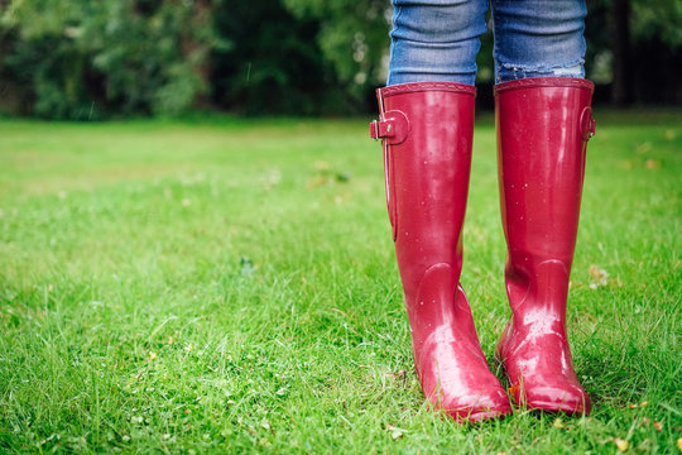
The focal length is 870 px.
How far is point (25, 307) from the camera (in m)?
1.31
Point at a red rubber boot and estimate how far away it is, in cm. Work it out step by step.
Pixel: (435, 239)
Endpoints: (414, 85), (460, 418)
Span in pixels = √((460 - 414)² + (418 - 85)²) = 336 px
Real span ≈ 40.0 cm
Distance from the camera = focal length · real span / span in pixels = 870 · 40.0 / 336 = 103.6 cm
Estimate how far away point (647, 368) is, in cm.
102.5
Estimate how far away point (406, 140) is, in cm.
103.9
